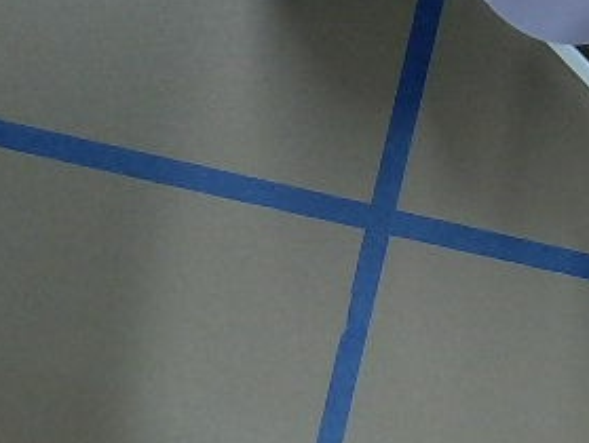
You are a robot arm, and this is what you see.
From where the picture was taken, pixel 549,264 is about 37.7 cm away.
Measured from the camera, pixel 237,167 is 37.4 cm away.
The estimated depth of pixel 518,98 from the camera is 37.9 cm.
